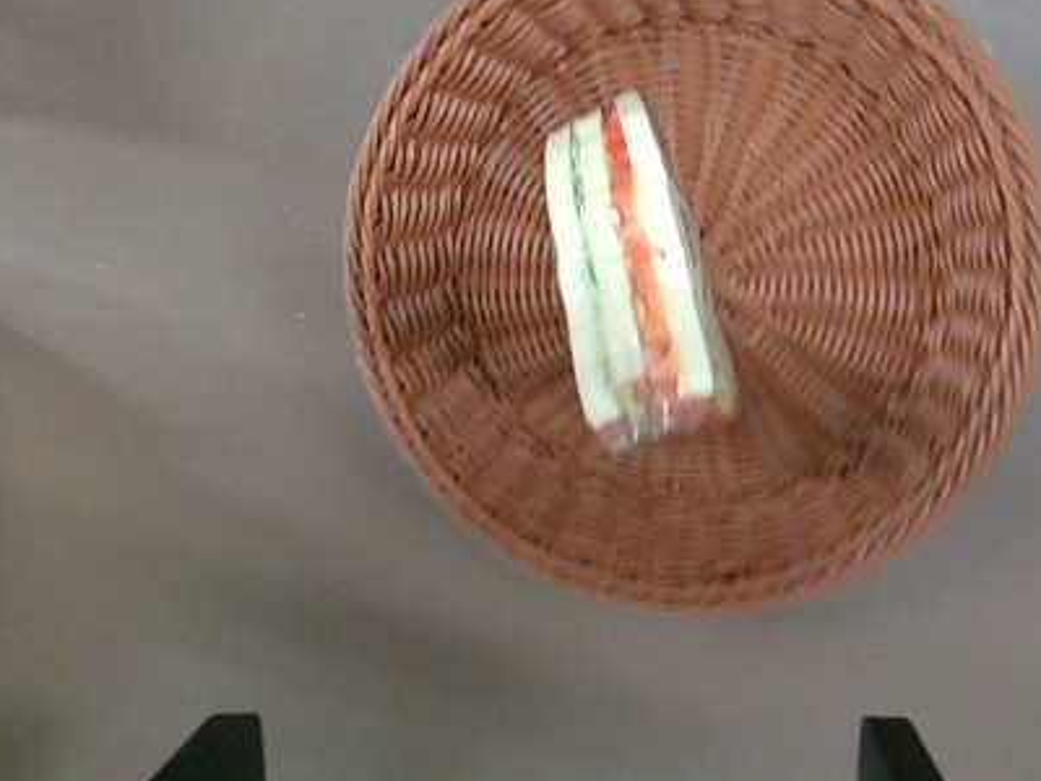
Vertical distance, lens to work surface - 476 millimeters
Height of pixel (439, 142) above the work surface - 33 millimeters
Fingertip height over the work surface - 333 millimeters
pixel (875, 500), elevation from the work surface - 39 millimeters
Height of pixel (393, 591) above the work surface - 0 millimeters
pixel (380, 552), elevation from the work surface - 0 millimeters
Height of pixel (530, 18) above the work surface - 39 millimeters
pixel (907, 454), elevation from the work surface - 35 millimeters
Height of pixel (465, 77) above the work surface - 41 millimeters
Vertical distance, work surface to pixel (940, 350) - 22 millimeters
